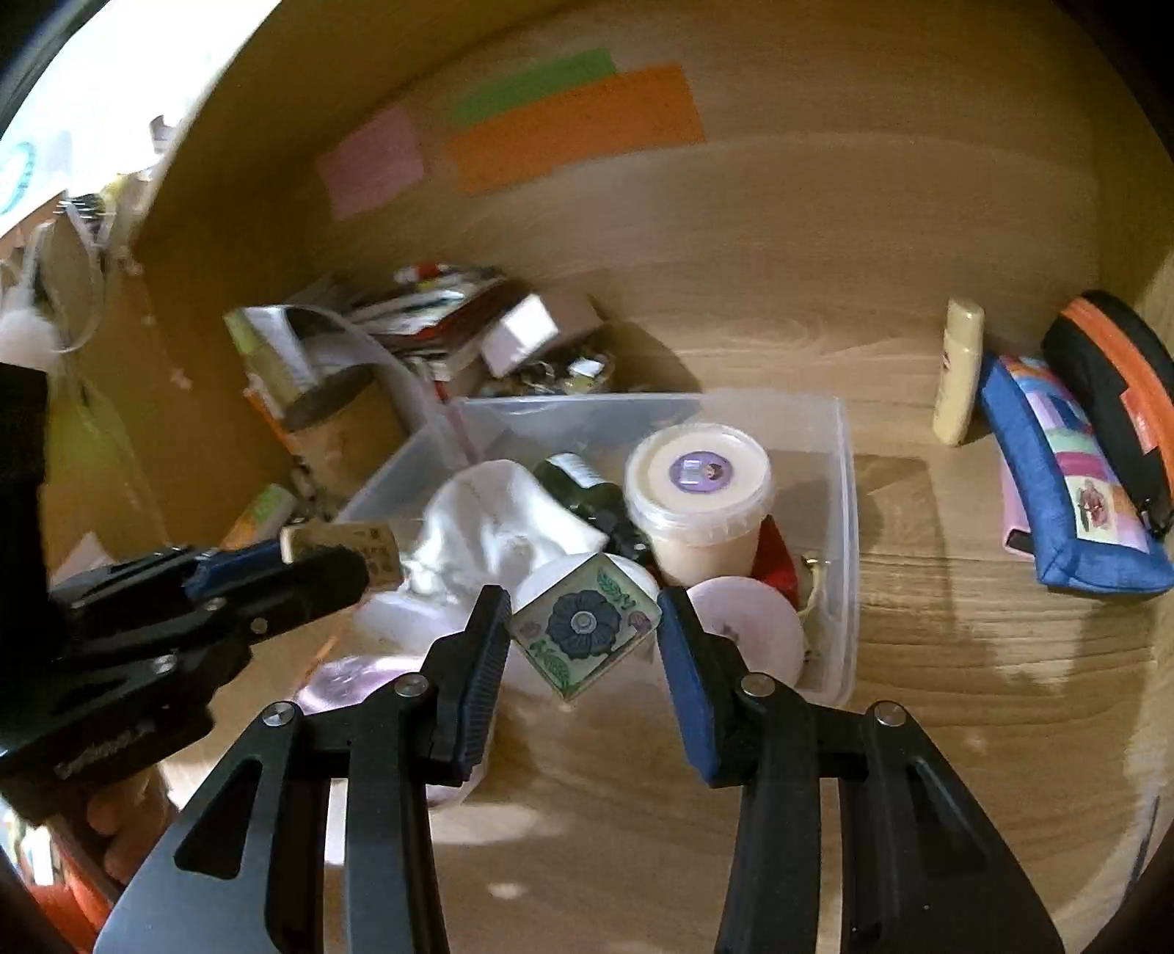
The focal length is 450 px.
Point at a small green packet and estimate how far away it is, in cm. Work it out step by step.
Pixel: (593, 617)
Edge pixels: (533, 664), (635, 582)
Span in pixels = √((635 - 533)² + (664 - 582)²) = 131 px
Actual span ≈ 3.3 cm
Depth = focal length × actual span / span in pixels = 450 × 3.3 / 131 = 11.3 cm
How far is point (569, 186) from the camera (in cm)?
29.2
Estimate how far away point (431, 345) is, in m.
0.317
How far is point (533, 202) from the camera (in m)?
0.312
